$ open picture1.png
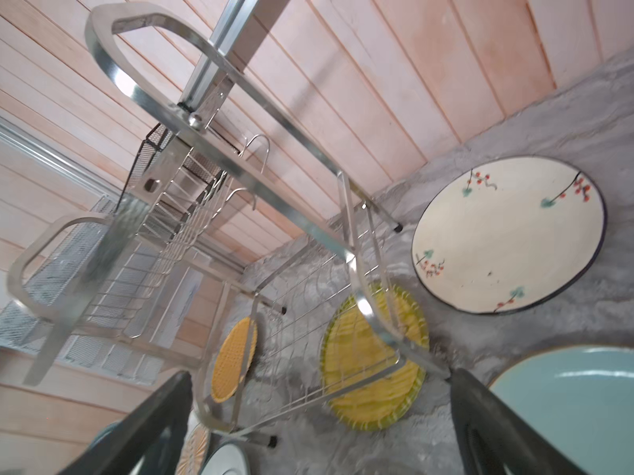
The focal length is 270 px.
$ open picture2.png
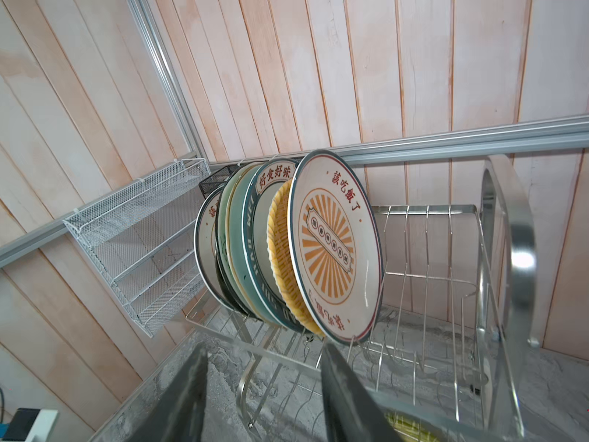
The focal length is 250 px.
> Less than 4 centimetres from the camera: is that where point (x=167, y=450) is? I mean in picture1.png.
no
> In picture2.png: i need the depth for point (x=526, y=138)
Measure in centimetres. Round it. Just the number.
37
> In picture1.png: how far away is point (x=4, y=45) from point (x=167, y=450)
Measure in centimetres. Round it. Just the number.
82
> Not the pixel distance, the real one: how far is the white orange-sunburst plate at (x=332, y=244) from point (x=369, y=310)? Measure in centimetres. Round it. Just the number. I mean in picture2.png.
9
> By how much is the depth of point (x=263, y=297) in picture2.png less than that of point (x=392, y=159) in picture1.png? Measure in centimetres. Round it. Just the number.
30
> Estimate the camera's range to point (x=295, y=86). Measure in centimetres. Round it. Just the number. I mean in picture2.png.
52
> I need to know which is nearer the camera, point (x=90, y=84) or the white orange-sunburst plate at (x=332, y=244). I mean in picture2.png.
white orange-sunburst plate at (x=332, y=244)
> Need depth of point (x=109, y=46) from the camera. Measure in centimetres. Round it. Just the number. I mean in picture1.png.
16
